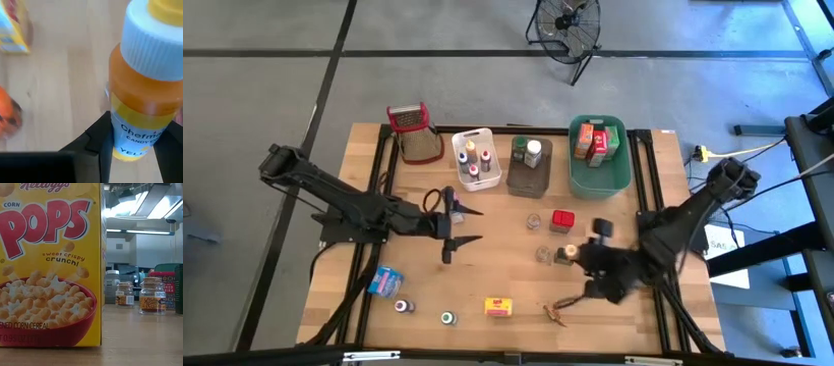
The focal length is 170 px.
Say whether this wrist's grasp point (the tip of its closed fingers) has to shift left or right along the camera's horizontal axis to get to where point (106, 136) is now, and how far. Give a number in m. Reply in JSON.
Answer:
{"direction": "left", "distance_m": 0.021}

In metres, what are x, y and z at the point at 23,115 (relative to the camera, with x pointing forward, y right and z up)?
(0.272, -0.103, -0.037)

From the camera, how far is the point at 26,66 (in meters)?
0.299

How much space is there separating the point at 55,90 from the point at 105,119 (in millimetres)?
209

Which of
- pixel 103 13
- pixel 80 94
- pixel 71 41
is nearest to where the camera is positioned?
pixel 80 94

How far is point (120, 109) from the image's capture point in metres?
0.068

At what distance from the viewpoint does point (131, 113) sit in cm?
6.4

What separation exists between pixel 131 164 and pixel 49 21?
299mm

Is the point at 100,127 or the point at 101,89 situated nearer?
the point at 100,127

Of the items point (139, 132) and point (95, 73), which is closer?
point (139, 132)

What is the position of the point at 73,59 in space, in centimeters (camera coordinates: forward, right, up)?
(30.7, -3.1, 5.8)

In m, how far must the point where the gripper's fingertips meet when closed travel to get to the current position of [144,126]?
0.039

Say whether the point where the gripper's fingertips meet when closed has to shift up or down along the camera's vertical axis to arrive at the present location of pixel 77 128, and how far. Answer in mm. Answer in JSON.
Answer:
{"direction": "down", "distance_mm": 40}

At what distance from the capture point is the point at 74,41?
0.320 metres

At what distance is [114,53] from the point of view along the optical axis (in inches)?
2.46

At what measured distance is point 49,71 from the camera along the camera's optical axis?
0.977ft

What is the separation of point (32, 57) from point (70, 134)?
15.0cm

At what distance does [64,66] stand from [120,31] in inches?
5.33

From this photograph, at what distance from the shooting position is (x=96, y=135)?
0.071 meters

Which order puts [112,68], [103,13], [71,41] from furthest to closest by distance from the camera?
[103,13] > [71,41] > [112,68]

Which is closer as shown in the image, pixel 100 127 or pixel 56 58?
pixel 100 127

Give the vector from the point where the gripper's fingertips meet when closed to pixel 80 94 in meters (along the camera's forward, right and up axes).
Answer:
(0.180, -0.045, 0.013)

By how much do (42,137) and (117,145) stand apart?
0.636 feet

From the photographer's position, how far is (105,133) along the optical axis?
0.073 m

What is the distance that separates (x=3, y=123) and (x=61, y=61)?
134 millimetres

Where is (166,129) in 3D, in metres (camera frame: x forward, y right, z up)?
(0.074, 0.036, -0.018)

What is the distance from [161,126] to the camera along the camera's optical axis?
0.225ft
